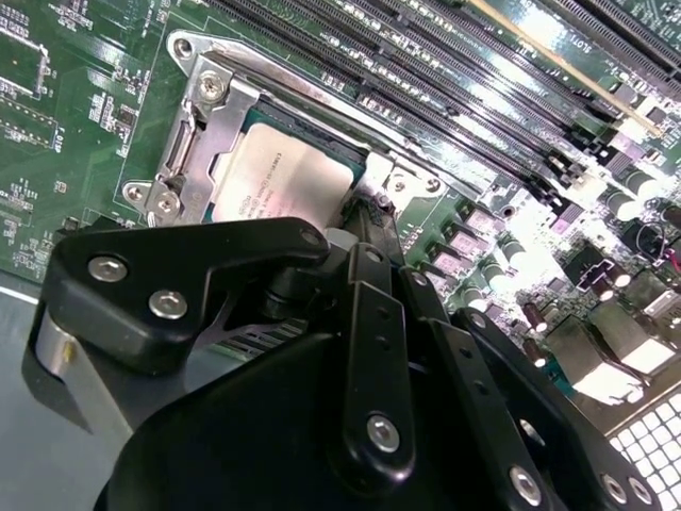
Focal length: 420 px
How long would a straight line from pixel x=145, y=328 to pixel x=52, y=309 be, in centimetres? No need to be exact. 2 centimetres
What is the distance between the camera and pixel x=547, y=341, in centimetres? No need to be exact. 20 centimetres
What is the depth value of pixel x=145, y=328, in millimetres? 66 millimetres
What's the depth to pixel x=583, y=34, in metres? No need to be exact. 0.13 metres
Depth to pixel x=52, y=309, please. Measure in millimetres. 70 millimetres
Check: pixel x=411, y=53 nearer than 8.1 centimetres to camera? no
